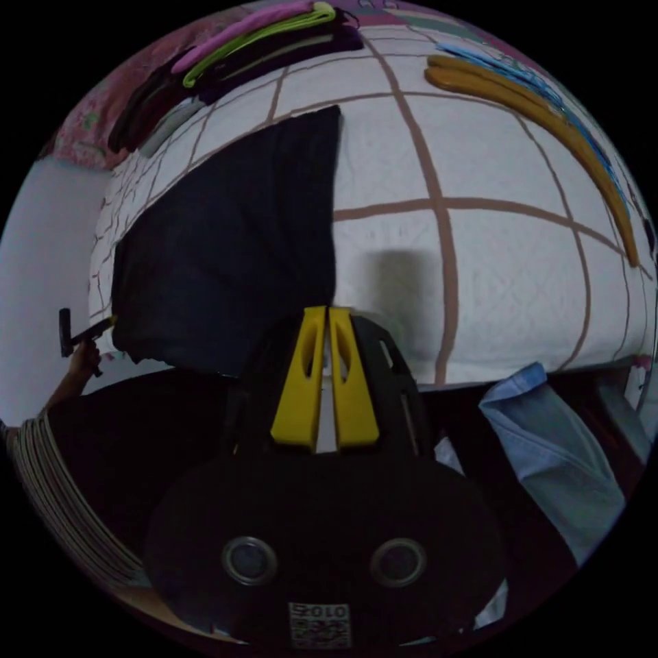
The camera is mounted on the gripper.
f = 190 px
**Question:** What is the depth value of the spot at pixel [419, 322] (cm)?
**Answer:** 18.9 cm

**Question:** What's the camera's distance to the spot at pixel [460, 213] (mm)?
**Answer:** 148 mm

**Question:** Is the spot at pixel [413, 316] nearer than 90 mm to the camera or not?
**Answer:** no

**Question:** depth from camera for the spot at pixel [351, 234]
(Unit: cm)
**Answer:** 18.6 cm

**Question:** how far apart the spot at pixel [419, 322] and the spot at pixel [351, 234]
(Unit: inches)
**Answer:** 4.6 in

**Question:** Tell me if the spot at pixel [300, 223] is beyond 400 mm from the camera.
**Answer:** no

